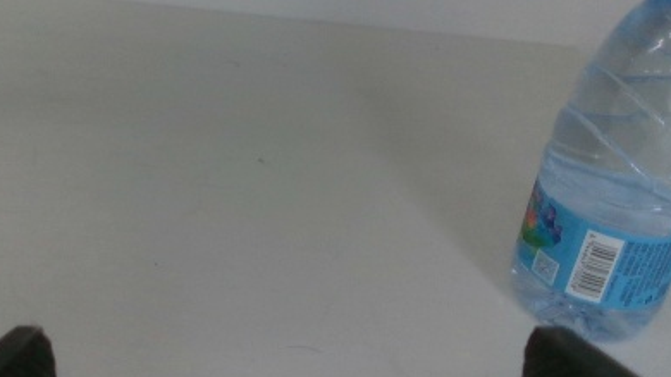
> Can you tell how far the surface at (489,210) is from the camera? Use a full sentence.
From the viewpoint of this photo, the surface at (489,210) is 43.2 cm away.
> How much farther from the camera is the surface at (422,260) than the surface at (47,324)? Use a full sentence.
The range offset of the surface at (422,260) beyond the surface at (47,324) is 7.3 cm.
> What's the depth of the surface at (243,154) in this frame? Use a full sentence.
From where the picture was taken, the surface at (243,154) is about 44.4 cm away.
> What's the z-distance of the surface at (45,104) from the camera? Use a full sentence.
The distance from the camera to the surface at (45,104) is 45.6 cm.
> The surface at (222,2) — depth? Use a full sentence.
The surface at (222,2) appears at a camera distance of 61.1 cm.
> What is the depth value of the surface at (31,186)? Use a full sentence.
The camera depth at the surface at (31,186) is 38.9 cm.
